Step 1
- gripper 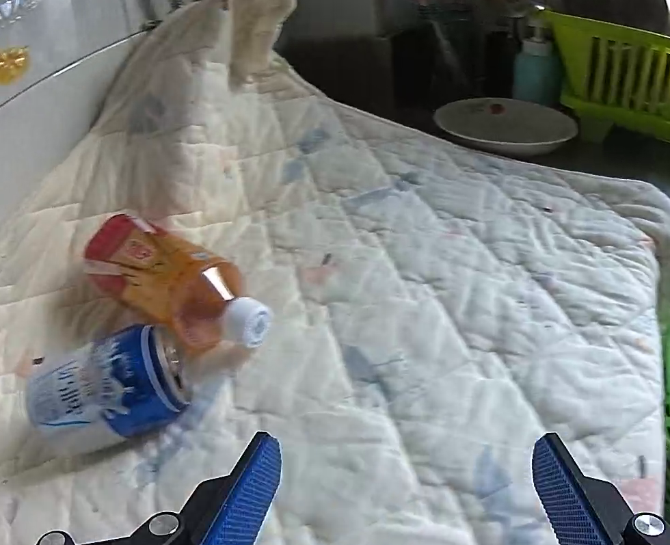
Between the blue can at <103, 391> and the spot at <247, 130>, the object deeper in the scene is the spot at <247, 130>.
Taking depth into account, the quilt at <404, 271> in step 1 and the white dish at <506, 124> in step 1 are 0.345 m apart.
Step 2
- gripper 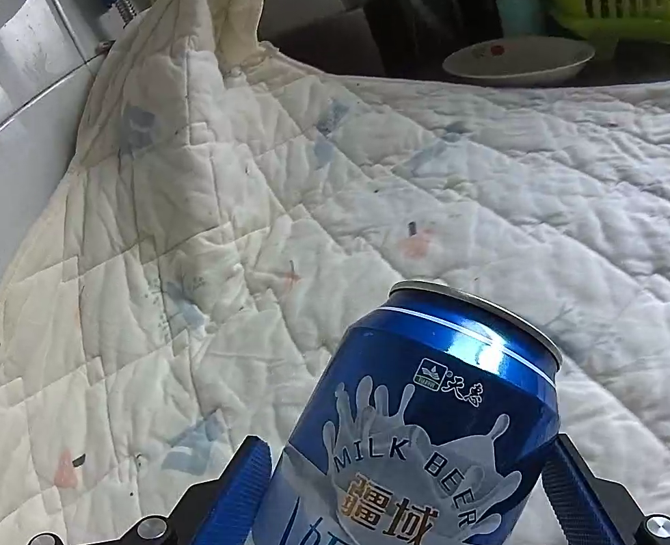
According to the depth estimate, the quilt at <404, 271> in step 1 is 0.318 m from the camera.
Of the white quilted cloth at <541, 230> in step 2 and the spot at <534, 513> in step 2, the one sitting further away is the white quilted cloth at <541, 230> in step 2.
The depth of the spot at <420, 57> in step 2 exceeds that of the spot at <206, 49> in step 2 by 0.310 m.
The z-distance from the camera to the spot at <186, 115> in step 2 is 0.293 m.
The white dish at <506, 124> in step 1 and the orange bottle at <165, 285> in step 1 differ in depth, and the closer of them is the orange bottle.
